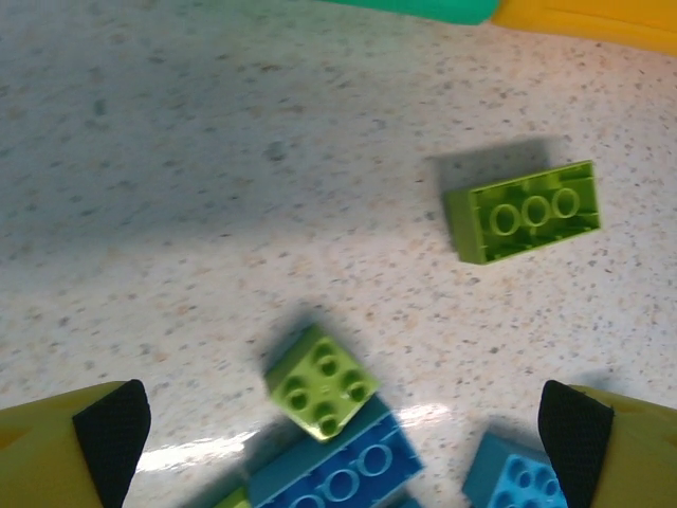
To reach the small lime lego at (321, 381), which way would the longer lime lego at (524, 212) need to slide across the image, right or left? Left
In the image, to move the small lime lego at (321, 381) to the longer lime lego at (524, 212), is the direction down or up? Up
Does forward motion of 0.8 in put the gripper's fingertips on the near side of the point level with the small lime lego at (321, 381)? Yes
